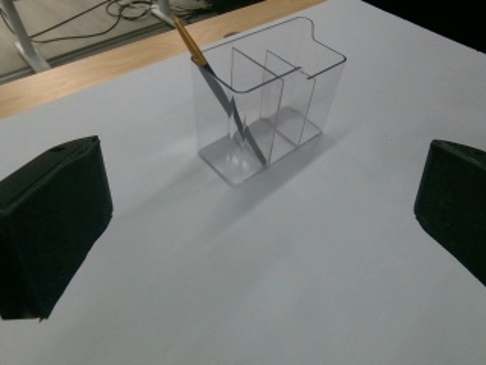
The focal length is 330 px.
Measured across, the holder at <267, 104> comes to 14.4 centimeters.
